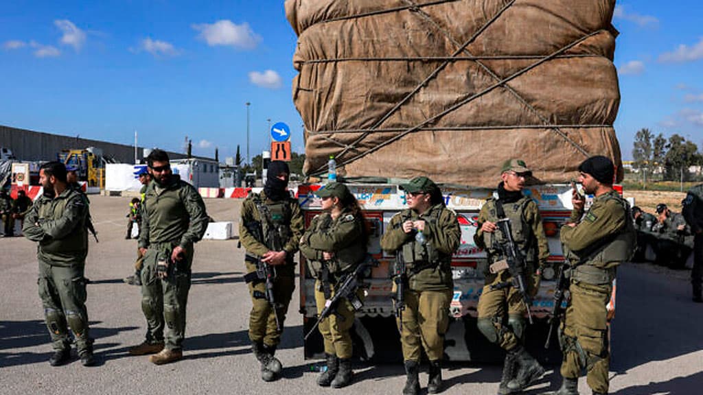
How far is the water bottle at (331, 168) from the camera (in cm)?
498.4
